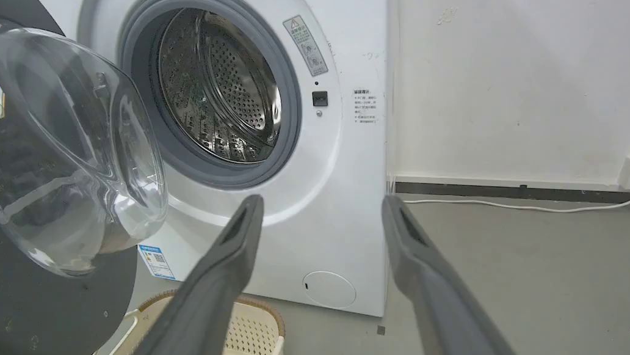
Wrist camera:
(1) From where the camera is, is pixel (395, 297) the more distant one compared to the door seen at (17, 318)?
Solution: Yes
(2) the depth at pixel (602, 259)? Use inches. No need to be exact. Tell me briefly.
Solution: Seen from the camera, pixel (602, 259) lies at a depth of 27 inches.
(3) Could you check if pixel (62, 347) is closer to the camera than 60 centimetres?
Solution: Yes
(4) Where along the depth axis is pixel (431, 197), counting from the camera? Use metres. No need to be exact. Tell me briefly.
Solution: From the viewpoint of this photo, pixel (431, 197) is 1.02 metres away.
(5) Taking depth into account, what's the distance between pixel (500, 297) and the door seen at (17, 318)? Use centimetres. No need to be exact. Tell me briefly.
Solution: The segment joining pixel (500, 297) and the door seen at (17, 318) has a length of 80 centimetres.
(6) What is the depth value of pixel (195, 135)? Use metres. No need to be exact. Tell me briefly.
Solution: Looking through the camera, pixel (195, 135) is about 0.66 metres away.
